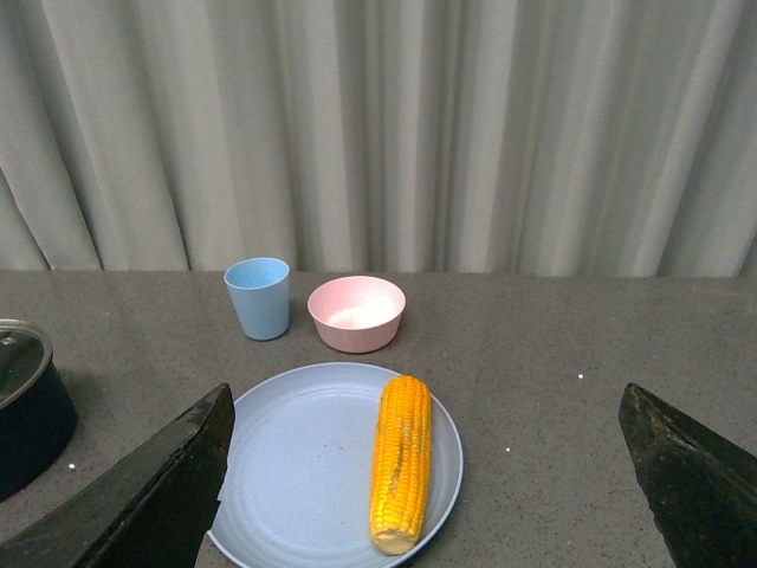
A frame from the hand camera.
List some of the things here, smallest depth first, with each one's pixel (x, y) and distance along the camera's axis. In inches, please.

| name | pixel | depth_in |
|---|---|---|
| yellow corn cob | [401, 463] | 14.6 |
| light blue plate | [295, 491] | 15.6 |
| black pot | [38, 417] | 16.1 |
| blue cup | [258, 288] | 21.4 |
| pink bowl | [351, 314] | 25.1 |
| gray curtain | [543, 137] | 26.3 |

